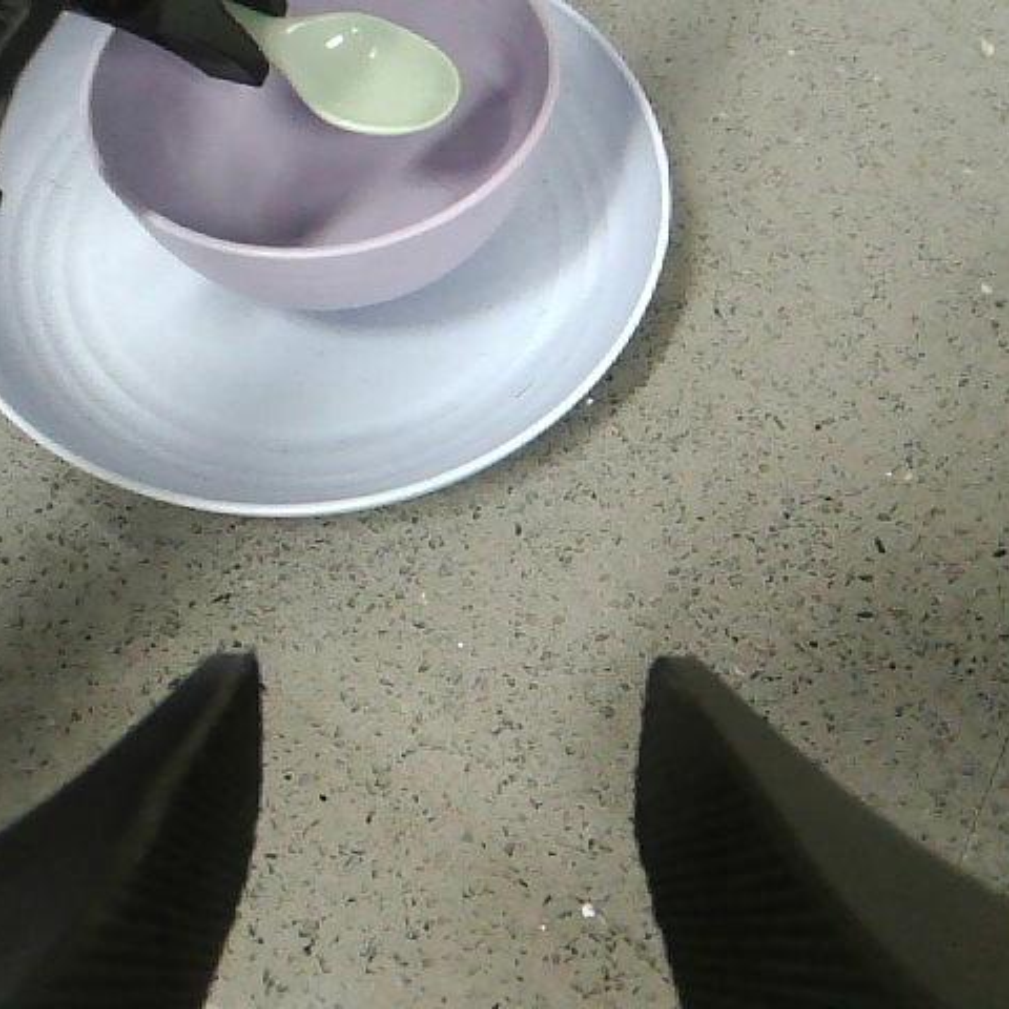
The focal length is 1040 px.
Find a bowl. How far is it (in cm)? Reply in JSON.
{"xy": [301, 211], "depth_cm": 33.2}
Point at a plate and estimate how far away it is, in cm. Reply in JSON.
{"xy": [190, 394], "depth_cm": 30.3}
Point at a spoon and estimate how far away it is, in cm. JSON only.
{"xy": [366, 74], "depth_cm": 31.5}
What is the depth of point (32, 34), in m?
0.229
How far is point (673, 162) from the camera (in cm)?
35.7
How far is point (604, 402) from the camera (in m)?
0.314
